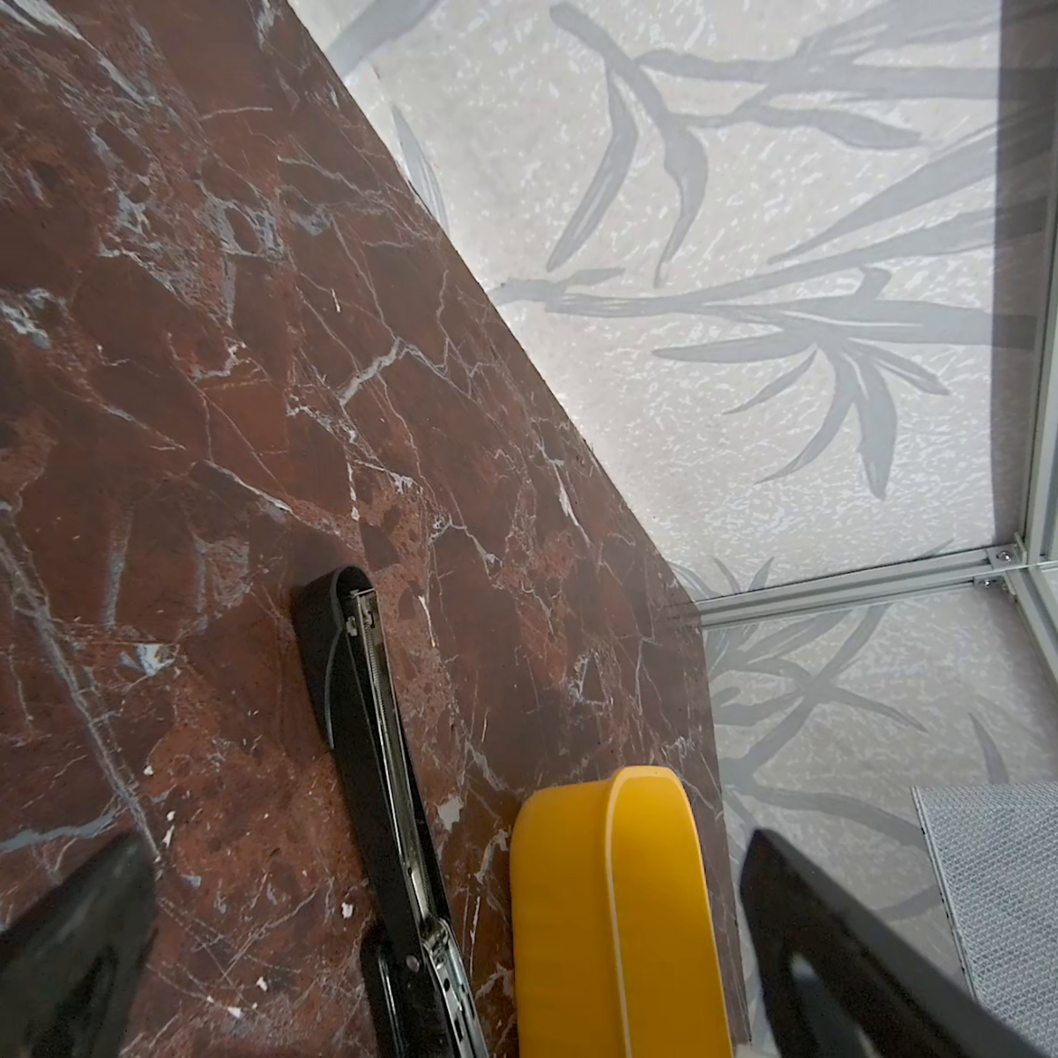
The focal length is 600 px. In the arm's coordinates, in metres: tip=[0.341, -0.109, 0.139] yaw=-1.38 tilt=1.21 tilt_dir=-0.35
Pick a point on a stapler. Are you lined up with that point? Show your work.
Stapler: at (372, 713)
Where the gripper would land, going straight down: (50, 863)
Offset right in the image ≈ 0.093 m
Offset up in the image ≈ 0.047 m
Image right, in the arm's axes = (cos(yaw), sin(yaw)) = (cos(-1.38), sin(-1.38)) = (0.190, -0.982)
Image up, in the arm's axes = (-sin(yaw), cos(yaw)) = (0.982, 0.190)
Move = offset right × image right + offset up × image up = 0.093 × (0.190, -0.982) + 0.047 × (0.982, 0.190) = (0.064, -0.082) m
New position = tip + move = (0.341, -0.109) + (0.064, -0.082) = (0.405, -0.191) m
Distance to move = √(0.064² + (-0.082)²) = 0.104 m
Lined up (within 0.02 m)? 0.104 ≥ 0.02, so no
